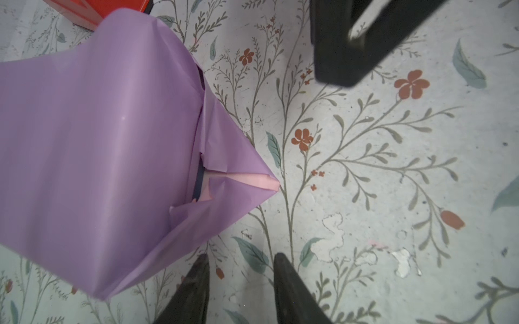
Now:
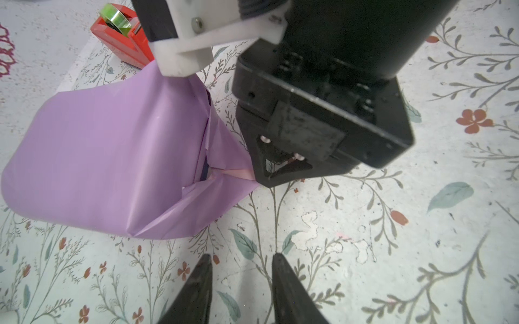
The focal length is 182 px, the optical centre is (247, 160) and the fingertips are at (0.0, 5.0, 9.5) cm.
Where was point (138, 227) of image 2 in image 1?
[112, 282]
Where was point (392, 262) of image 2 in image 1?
[442, 276]
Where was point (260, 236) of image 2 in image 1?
[271, 245]
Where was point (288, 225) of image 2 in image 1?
[306, 232]
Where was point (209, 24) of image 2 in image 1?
out of view
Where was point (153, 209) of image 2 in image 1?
[129, 250]
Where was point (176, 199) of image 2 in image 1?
[162, 230]
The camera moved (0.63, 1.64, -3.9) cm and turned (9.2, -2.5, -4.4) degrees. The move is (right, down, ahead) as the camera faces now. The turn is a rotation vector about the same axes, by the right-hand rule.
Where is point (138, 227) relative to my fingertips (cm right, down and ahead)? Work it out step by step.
In image 1: (112, 282)
Lens distortion: small
With the camera's turn undone = (112, 282) rotated by (-9.2, 2.5, 4.4) degrees = (97, 312)
Parallax in y = 312 - 227 = 85 px
Pixels from centre = 312 - 160 = 152 px
Depth = (focal length * move down - pixels from centre * move ahead) / parallax = (182 * 1.64 - 152 * (-3.9)) / 85 = (298.48 - (-592.8)) / 85 = 891.28 / 85 = 10.5 cm
Right of the camera: about -6.3 cm
Down from the camera: about 3.6 cm
Offset = (right, down, depth) - fingertips = (-6.3, 3.6, 10.5) - (0.0, 5.0, 9.5) = (-6.3, -1.4, 1.0) cm
Would closing now pinch that exact spot? no
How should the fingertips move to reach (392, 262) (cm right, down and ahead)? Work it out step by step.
In image 1: (442, 276)
Lens distortion: small
With the camera's turn undone = (442, 276) rotated by (-9.2, 2.5, 4.4) degrees = (477, 349)
Parallax in y = 349 - 262 = 87 px
Pixels from centre = 349 - 160 = 189 px
Depth = (focal length * move down - pixels from centre * move ahead) / parallax = (182 * 1.64 - 189 * (-3.9)) / 87 = (298.48 - (-737.1)) / 87 = 1035.58 / 87 = 11.9 cm
Right of the camera: about 9.5 cm
Down from the camera: about 6.2 cm
Offset = (right, down, depth) - fingertips = (9.5, 6.2, 11.9) - (0.0, 5.0, 9.5) = (9.5, 1.2, 2.4) cm
Would closing now pinch that exact spot? no
